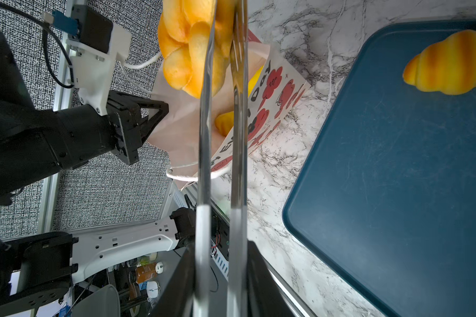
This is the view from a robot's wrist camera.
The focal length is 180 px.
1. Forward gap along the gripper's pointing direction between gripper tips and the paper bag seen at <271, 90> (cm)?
Close to 19.5 centimetres.
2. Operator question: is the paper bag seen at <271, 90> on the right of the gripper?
yes
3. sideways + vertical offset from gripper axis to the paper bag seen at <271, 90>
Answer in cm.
It's 7.0 centimetres right and 5.1 centimetres up in the gripper's frame.
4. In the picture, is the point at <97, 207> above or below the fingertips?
In the picture, the point at <97, 207> is above the fingertips.
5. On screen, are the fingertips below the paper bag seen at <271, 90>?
Yes.
